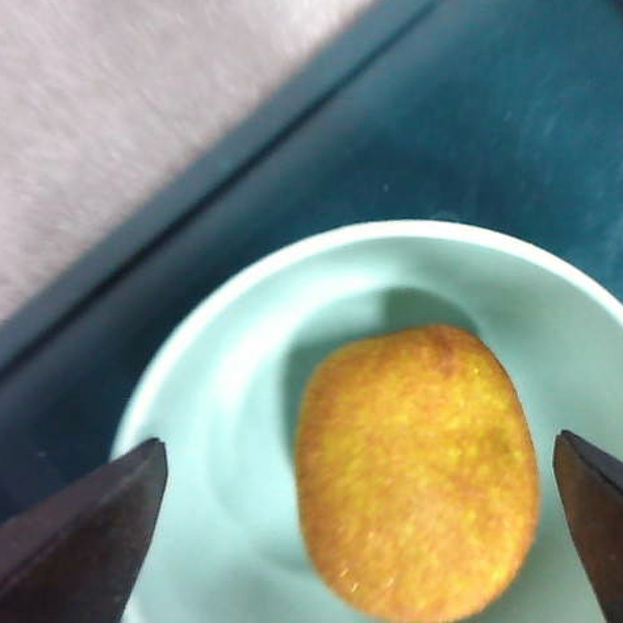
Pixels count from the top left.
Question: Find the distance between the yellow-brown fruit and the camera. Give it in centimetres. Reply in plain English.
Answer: From the viewpoint of this photo, the yellow-brown fruit is 13.0 cm away.

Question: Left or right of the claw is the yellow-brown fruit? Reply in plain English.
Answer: To reach the yellow-brown fruit, the hand has to go right.

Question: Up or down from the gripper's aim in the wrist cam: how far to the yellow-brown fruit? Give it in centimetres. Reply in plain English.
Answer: In gripper coordinates, the vertical delta from the gripper's pointing axis to the yellow-brown fruit is 0.8 cm down.

